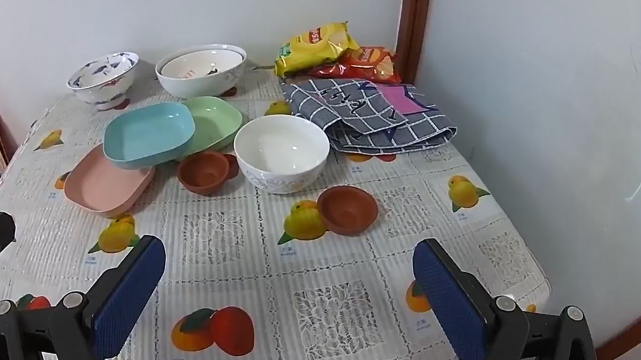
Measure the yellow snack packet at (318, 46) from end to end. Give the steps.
True size ≈ 16.8 cm
Endpoints: (274, 63), (350, 35)
Size in pixels = √((350 - 274)² + (63 - 35)²) = 81 px
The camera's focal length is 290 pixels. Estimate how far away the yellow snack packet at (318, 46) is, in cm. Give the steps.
Distance from the camera = focal length × true size / size in pixels = 290 × 16.8 / 81 = 60.1 cm
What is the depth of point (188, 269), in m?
0.292
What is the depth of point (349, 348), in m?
0.231
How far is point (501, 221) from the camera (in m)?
0.336
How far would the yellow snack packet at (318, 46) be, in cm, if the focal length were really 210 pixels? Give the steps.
Distance from the camera = focal length × true size / size in pixels = 210 × 16.8 / 81 = 43.6 cm
